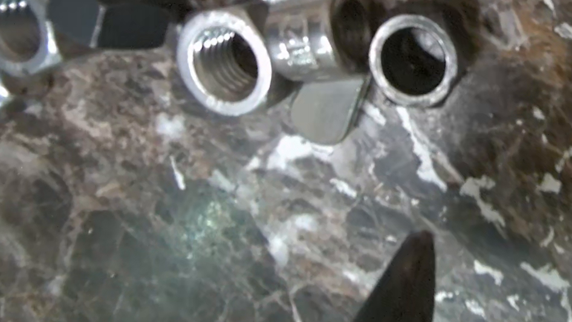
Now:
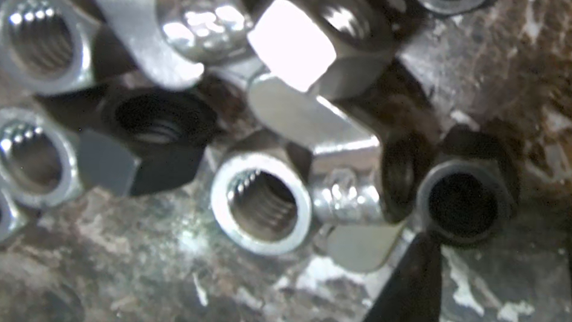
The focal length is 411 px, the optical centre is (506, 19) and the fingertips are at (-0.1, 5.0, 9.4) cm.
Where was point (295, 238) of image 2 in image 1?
[256, 96]
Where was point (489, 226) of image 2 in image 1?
[440, 84]
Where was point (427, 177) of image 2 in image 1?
[380, 33]
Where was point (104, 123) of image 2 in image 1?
out of view
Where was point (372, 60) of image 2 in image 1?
out of view
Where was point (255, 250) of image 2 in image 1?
[219, 110]
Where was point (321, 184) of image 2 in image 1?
[277, 36]
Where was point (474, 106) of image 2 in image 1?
out of view
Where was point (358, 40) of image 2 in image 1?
out of view
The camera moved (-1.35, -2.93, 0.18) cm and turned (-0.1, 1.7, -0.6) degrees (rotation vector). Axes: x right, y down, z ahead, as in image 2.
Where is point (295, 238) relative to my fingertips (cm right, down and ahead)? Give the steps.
Same point in image 1: (256, 96)
Lens distortion: small
With the camera's turn undone = (256, 96) rotated by (0.1, -1.7, 0.6) degrees = (238, 94)
Disparity in y = 94 - 238 = -144 px
Pixels from centre = 94 - 19 = 75 px
Depth = (focal length * move down - pixels from centre * move ahead) / disparity = (411 * (-2.93) - 75 * 0.18) / (-144) = (-1204.23 - 13.5) / (-144) = -1217.73 / (-144) = 8.5 cm
Right of the camera ≈ -4.4 cm
Down from the camera ≈ 4.2 cm
From the fingertips = (right, down, depth) - fingertips = (-4.4, 4.2, 8.5) - (-0.1, 5.0, 9.4) = (-4.3, -0.8, -0.9) cm
Would closing now pinch that exact spot? maybe
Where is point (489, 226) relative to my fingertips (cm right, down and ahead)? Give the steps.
Same point in image 1: (440, 84)
Lens distortion: small
With the camera's turn undone = (440, 84) rotated by (0.1, -1.7, 0.6) degrees = (427, 83)
Disparity in y = 83 - 226 = -143 px
Pixels from centre = 83 - 19 = 64 px
Depth = (focal length * move down - pixels from centre * move ahead) / disparity = (411 * (-2.93) - 64 * 0.18) / (-143) = (-1204.23 - 11.52) / (-143) = -1215.75 / (-143) = 8.5 cm
Right of the camera ≈ -0.3 cm
Down from the camera ≈ 4.0 cm
From the fingertips = (right, down, depth) - fingertips = (-0.3, 4.0, 8.5) - (-0.1, 5.0, 9.4) = (-0.2, -1.0, -0.9) cm
Would closing now pinch that exact spot? maybe
